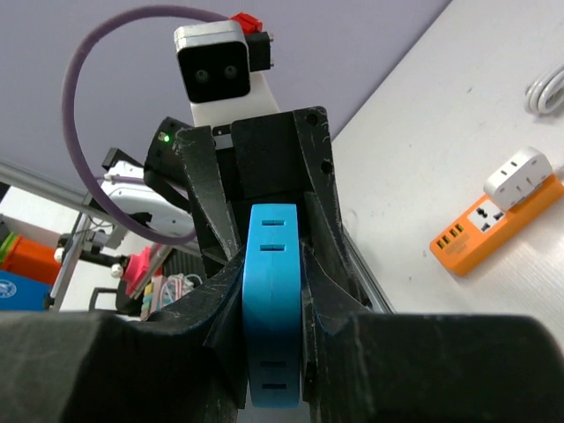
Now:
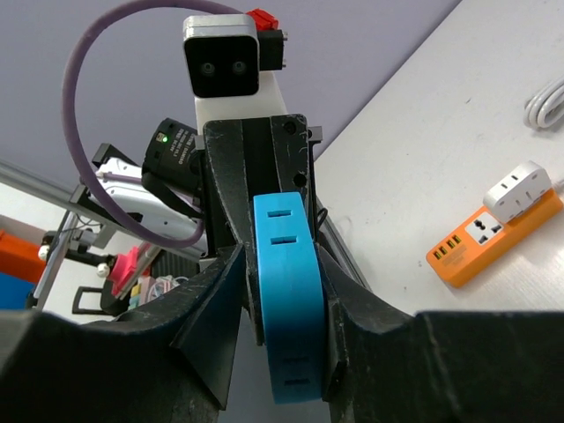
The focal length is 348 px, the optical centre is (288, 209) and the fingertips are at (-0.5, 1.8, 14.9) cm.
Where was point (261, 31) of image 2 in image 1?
[248, 35]
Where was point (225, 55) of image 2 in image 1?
[216, 61]
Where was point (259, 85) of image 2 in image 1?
[250, 86]
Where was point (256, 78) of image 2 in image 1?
[248, 80]
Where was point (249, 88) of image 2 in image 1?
[241, 90]
